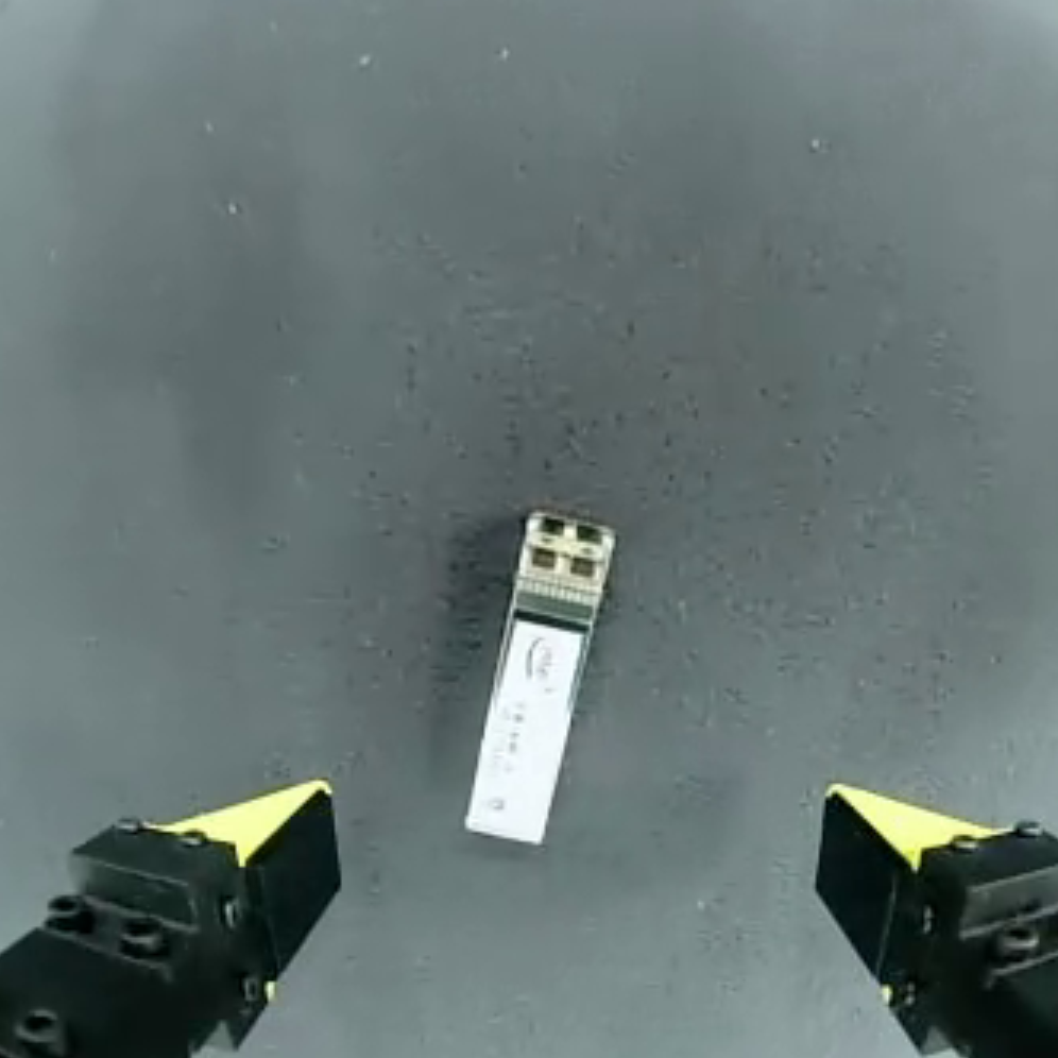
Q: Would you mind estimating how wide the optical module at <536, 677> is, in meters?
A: 0.014 meters
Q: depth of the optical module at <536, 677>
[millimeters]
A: 106 millimeters
